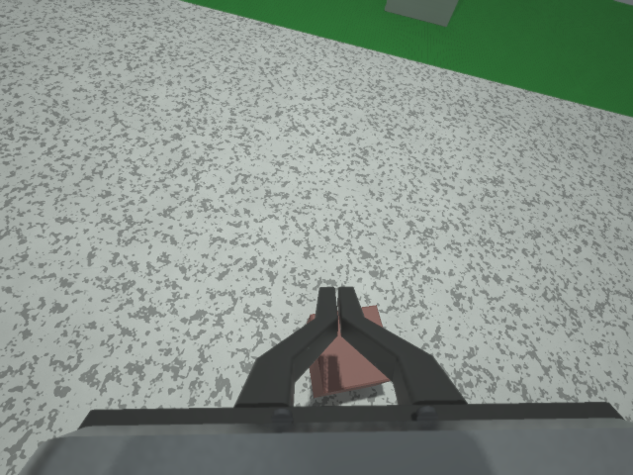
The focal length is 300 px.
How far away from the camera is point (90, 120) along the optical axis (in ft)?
1.121

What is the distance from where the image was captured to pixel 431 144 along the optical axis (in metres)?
0.405

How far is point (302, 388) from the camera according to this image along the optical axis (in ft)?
0.747

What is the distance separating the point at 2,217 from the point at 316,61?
439mm

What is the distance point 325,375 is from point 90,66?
483 mm

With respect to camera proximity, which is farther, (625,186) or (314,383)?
(625,186)

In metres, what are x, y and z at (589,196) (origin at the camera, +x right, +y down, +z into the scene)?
(0.365, -0.055, 0.394)

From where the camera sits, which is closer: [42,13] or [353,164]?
[353,164]

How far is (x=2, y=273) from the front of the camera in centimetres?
24.1

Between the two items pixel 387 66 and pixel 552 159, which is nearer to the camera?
pixel 552 159

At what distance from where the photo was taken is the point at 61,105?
0.348m

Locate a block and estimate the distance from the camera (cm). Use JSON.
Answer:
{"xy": [344, 364], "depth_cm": 19.3}

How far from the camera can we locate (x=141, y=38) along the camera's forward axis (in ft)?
1.448

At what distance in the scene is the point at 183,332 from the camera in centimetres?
23.7

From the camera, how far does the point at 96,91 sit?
0.368 m

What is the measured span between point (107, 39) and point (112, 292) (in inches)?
15.87

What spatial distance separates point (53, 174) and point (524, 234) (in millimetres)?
512

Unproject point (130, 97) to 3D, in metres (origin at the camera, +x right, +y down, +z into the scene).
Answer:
(-0.234, -0.176, 0.371)
